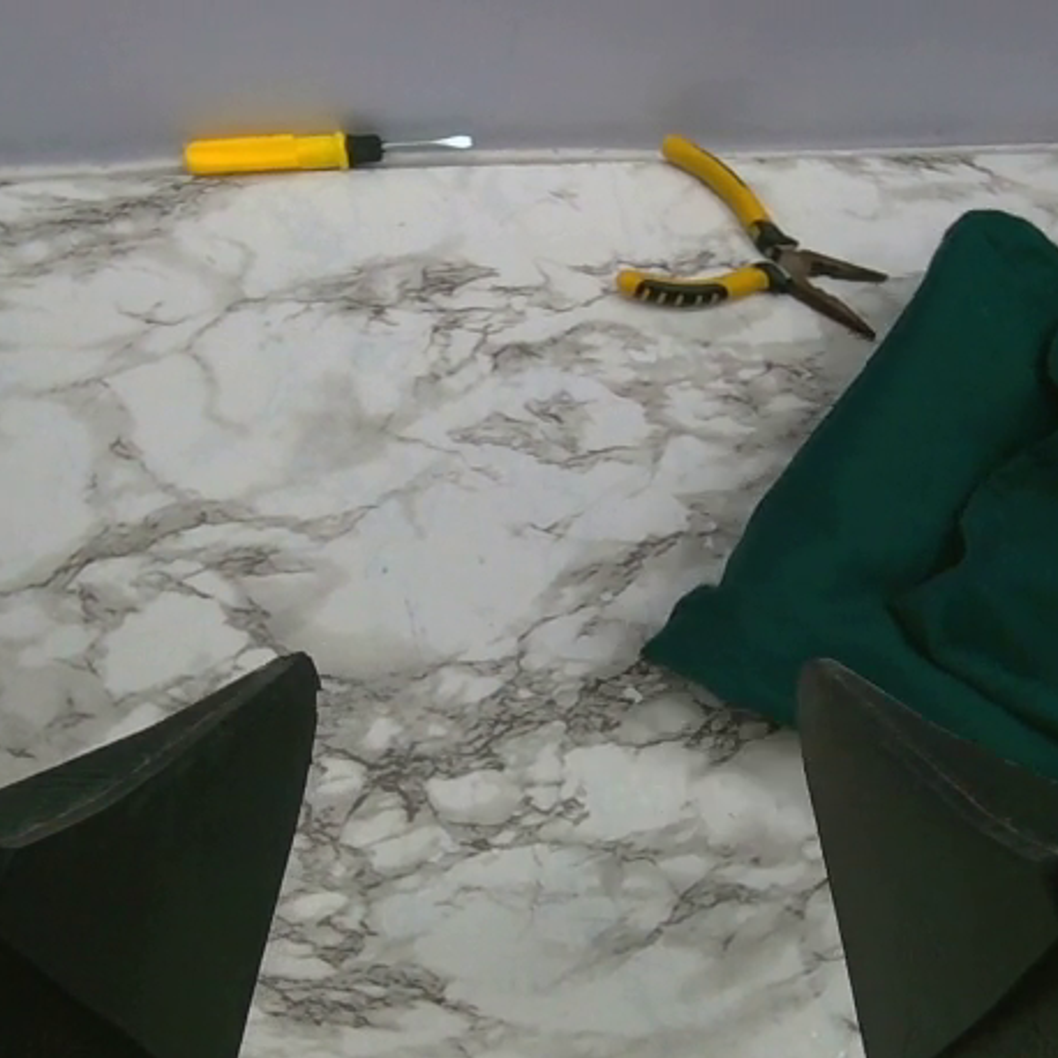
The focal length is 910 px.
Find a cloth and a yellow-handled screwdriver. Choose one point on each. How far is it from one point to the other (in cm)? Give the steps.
Cloth: pixel (1047, 525), depth ≈ 42.2 cm
Yellow-handled screwdriver: pixel (257, 151), depth ≈ 46.3 cm
Gap in the image plane ≈ 43.3 cm
Depth gap = 46.3 - 42.2 = 4.1 cm
Straight-line distance = √(gap in the image plane² + depth gap²) = √(43.3² + 4.1²) = 43.5 cm
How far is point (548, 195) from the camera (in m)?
0.50
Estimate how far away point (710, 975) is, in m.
0.38
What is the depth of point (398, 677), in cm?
39.5
